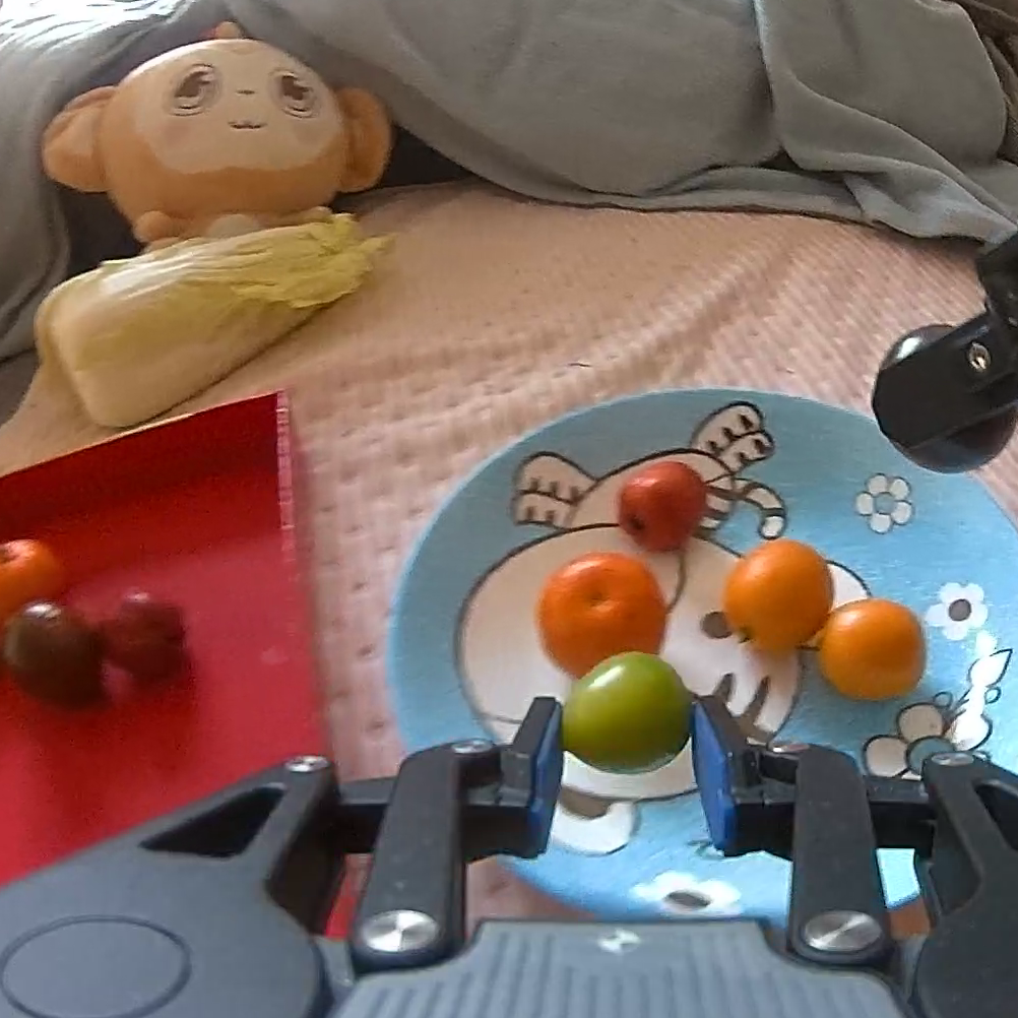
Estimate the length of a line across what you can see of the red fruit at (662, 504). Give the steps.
Physical span ≈ 2.9 cm
Edges: (626, 480), (697, 528)
Span in pixels = √((697 − 626)² + (528 − 480)²) = 86 px
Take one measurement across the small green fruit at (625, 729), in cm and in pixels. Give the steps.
Physical span ≈ 2.5 cm
Edges: (623, 774), (631, 652)
Span in pixels = √((631 − 623)² + (774 − 652)²) = 122 px
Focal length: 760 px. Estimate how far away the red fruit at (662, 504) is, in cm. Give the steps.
Depth = focal length × physical span ÷ span in pixels = 760 × 2.9 ÷ 86 = 25.6 cm
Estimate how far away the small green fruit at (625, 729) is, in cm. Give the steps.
Depth = focal length × physical span ÷ span in pixels = 760 × 2.5 ÷ 122 = 15.6 cm
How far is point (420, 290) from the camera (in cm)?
39.8
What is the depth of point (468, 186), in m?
0.509
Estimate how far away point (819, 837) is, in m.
0.079
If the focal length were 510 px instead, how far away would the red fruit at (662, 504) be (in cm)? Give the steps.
Depth = focal length × physical span ÷ span in pixels = 510 × 2.9 ÷ 86 = 17.2 cm
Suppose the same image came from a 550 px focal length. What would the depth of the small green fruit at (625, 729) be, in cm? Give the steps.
Depth = focal length × physical span ÷ span in pixels = 550 × 2.5 ÷ 122 = 11.3 cm
